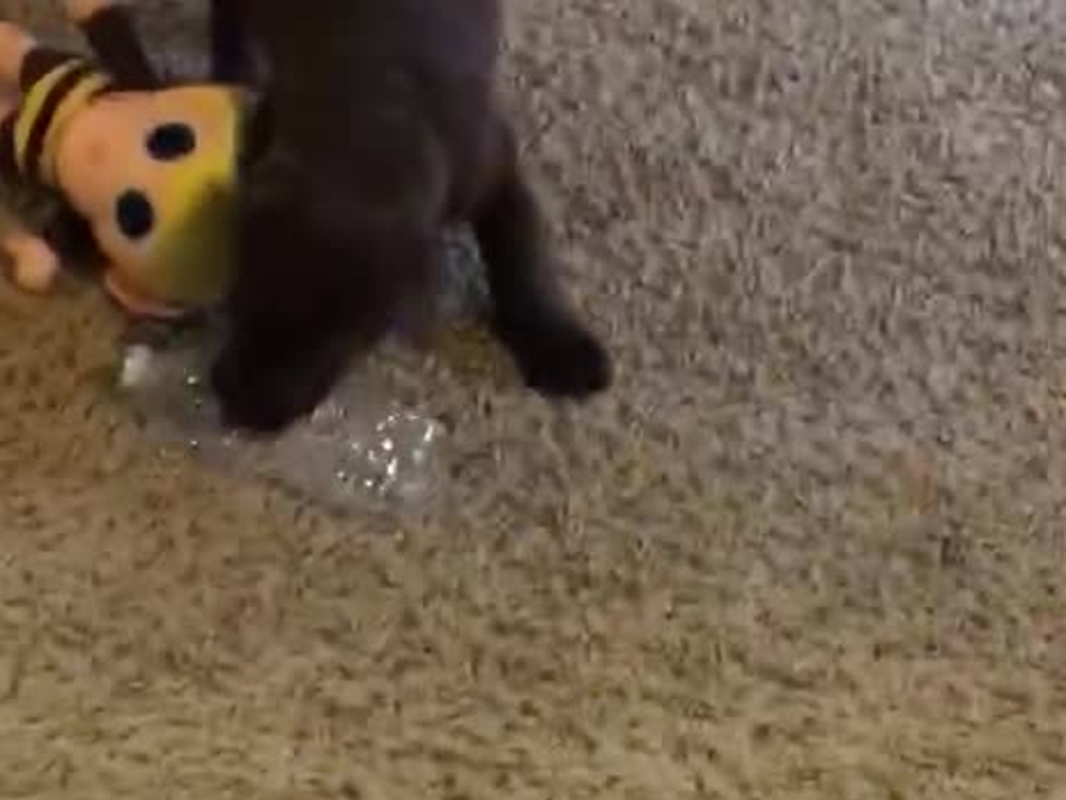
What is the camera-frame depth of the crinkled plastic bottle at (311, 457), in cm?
141.1
